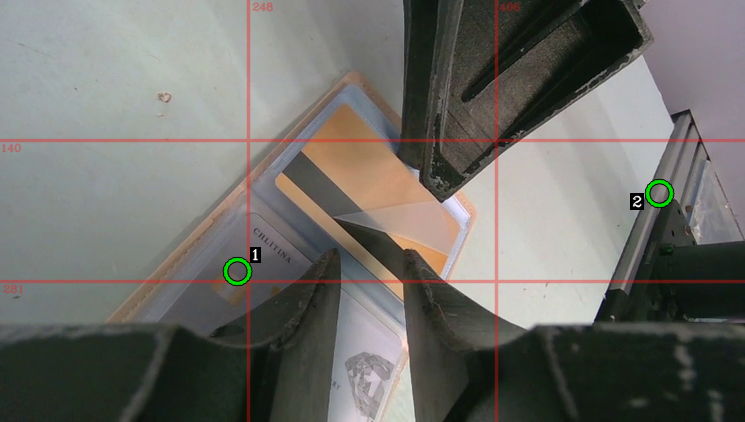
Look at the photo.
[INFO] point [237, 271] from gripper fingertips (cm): 5.0
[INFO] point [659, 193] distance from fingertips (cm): 38.2
